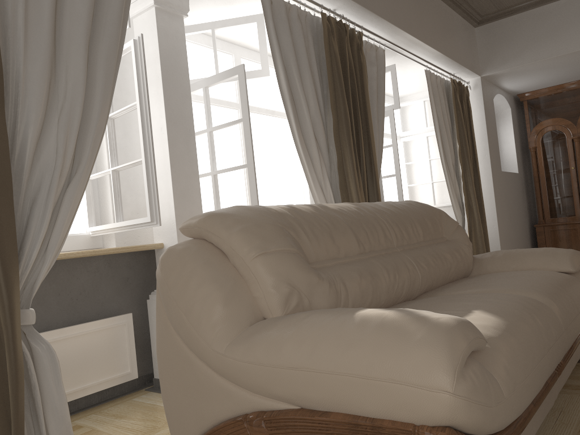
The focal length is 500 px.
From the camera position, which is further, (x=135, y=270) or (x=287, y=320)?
(x=135, y=270)

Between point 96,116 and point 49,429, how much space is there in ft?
3.79

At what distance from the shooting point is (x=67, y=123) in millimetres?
1866

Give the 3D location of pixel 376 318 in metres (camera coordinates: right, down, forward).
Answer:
(0.21, 0.24, 1.21)

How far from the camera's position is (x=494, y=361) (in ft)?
4.13

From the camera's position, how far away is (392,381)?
1.07 m

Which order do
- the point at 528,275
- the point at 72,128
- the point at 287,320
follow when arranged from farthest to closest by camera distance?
1. the point at 528,275
2. the point at 72,128
3. the point at 287,320

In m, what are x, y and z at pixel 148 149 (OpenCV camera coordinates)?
(-0.67, -0.32, 2.36)

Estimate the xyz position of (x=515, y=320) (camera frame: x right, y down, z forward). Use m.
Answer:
(0.69, 0.31, 1.53)

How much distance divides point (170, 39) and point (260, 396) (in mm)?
2151

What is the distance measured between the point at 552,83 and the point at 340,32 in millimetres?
4137

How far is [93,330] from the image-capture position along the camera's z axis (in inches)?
99.4

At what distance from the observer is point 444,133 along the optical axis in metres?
5.00

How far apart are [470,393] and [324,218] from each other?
0.98 m

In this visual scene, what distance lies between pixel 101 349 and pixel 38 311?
36 centimetres

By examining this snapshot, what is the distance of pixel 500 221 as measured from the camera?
5668 mm

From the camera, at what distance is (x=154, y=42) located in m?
2.74

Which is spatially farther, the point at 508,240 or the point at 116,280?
the point at 508,240

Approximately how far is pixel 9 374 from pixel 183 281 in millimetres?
618

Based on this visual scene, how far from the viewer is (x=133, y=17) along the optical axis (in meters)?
2.83

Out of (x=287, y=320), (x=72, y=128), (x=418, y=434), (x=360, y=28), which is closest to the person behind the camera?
(x=418, y=434)

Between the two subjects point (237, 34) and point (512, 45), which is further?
point (512, 45)

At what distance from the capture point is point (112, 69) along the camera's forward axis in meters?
2.05
